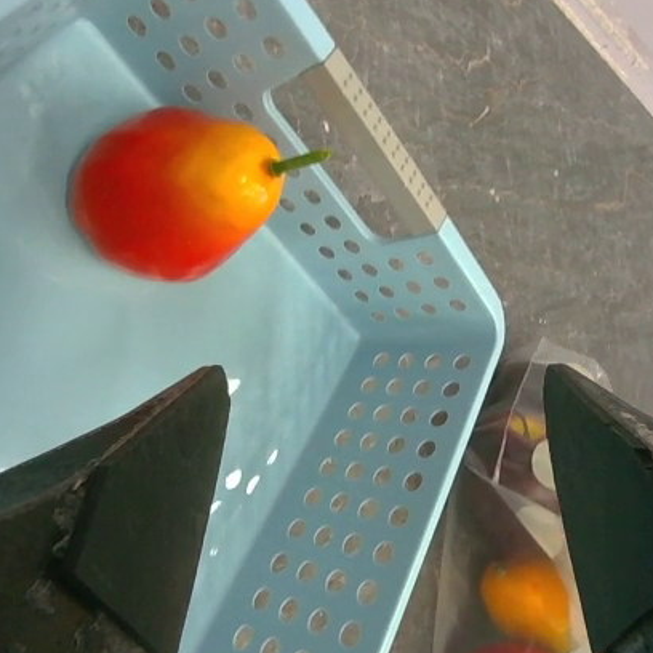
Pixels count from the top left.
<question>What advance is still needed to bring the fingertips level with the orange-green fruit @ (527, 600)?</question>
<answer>Approximately 1.4 cm</answer>
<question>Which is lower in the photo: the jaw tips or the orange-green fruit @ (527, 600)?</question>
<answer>The orange-green fruit @ (527, 600)</answer>
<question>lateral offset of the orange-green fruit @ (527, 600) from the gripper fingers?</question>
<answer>Right 8.2 cm</answer>
